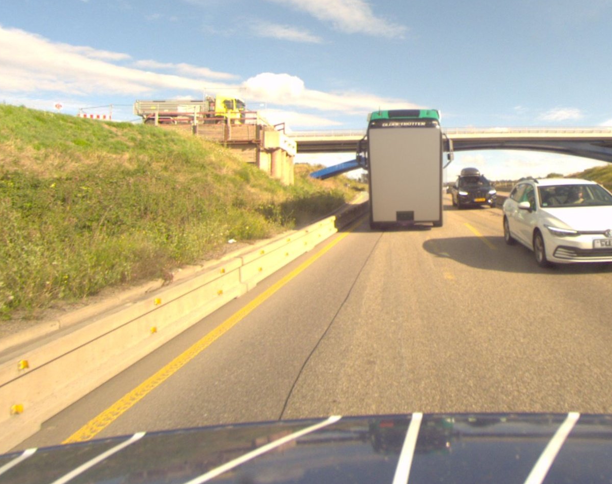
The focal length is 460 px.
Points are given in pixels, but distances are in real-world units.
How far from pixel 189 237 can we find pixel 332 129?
179 ft

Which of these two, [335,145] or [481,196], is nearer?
[481,196]

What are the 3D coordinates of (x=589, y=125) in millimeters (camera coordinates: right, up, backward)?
(39820, 15952, -56773)

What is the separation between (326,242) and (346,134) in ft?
175

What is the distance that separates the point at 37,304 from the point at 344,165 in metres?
61.2

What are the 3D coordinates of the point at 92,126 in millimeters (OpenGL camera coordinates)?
(-10693, 6180, -27144)

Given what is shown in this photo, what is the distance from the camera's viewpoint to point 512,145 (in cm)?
6615

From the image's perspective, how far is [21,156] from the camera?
762 inches

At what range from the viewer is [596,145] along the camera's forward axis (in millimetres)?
59073

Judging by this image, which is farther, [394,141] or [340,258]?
[394,141]

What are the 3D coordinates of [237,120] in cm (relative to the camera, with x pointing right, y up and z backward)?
(-527, 1014, -3988)

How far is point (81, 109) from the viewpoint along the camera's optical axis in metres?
41.6

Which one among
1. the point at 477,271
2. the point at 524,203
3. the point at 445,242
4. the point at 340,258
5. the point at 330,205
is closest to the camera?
the point at 477,271

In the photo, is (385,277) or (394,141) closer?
(385,277)

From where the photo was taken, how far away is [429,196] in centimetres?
1365

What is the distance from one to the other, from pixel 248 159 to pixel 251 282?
3141 cm

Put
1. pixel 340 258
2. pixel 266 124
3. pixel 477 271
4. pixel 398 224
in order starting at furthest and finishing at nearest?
1. pixel 266 124
2. pixel 398 224
3. pixel 340 258
4. pixel 477 271

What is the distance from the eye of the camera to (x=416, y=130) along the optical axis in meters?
13.0

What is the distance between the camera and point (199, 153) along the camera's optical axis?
30.8m

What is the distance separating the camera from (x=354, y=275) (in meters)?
8.45

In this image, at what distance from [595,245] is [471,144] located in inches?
2390

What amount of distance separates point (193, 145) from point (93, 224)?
22755mm

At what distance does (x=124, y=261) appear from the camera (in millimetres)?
7744
